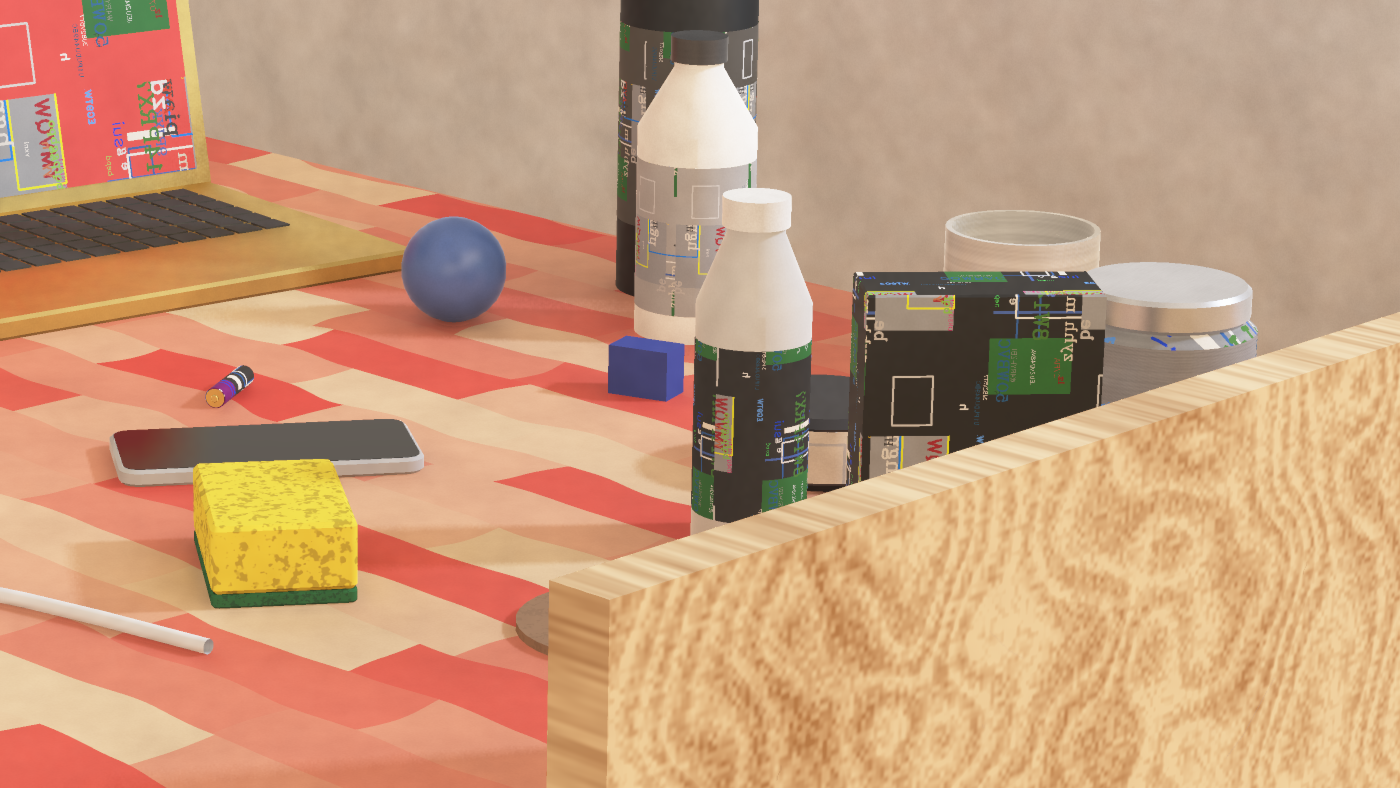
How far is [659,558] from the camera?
0.939m

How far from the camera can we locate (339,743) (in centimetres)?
146.9

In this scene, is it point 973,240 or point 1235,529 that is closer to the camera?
point 1235,529

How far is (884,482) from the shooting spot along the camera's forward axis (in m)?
1.003

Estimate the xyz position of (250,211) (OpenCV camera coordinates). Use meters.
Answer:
(-0.262, -0.106, 2.252)

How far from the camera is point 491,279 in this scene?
2050 millimetres

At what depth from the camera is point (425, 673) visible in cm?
154.6

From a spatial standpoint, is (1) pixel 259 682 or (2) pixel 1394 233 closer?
(1) pixel 259 682

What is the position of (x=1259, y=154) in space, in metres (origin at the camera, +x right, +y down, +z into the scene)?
(0.322, -0.138, 2.226)

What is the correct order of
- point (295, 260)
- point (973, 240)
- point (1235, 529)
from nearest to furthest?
1. point (1235, 529)
2. point (973, 240)
3. point (295, 260)

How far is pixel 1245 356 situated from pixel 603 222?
37.35 inches

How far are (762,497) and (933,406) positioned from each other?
27.0 cm

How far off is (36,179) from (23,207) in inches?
0.73

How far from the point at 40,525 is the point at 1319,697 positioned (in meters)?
0.738

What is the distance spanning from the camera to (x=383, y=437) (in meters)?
1.833

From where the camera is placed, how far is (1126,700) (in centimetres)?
108.0

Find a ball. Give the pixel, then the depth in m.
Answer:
(453, 269), 2.039 m

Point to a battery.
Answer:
[229,386]

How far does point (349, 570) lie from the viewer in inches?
63.84
